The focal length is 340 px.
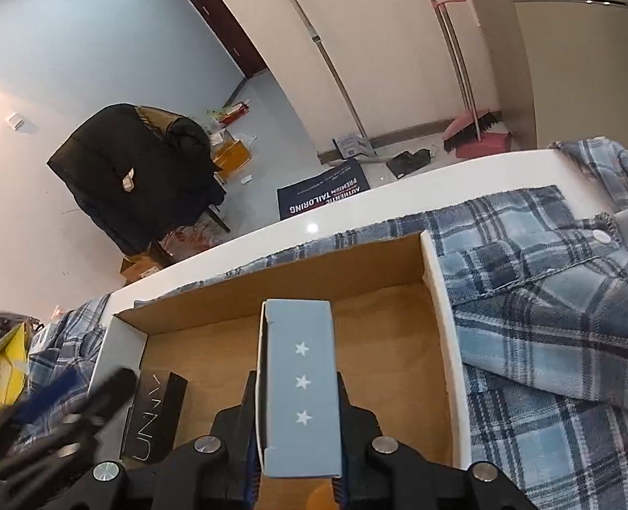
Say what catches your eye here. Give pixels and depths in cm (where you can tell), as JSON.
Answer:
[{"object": "black coat", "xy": [134, 171], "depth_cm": 118.3}, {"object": "blue plaid shirt", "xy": [591, 323]}, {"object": "white table", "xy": [237, 245], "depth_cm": 29.6}, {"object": "mop", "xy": [318, 43], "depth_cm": 118.3}]

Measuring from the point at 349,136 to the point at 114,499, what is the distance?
1658 mm

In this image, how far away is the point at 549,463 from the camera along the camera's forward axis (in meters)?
0.100

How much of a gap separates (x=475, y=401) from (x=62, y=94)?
2.459 meters

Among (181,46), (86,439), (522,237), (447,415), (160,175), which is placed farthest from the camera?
(181,46)

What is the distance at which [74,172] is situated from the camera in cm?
110.2

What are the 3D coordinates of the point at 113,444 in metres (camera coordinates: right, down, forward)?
(-0.151, 0.140, 0.189)

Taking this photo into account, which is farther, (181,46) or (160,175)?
(181,46)

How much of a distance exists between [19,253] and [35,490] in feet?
5.873

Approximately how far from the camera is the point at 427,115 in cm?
141.1

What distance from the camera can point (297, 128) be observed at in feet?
7.046

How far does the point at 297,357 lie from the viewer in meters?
0.091

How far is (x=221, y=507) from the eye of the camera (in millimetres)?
57

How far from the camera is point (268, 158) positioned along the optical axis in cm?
203.7

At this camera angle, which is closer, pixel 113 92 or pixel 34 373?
pixel 34 373

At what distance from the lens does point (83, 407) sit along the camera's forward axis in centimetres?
11.6

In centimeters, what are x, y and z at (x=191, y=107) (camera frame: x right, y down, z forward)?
(-110.9, -142.2, 277.9)

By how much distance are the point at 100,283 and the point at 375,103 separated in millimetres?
1756
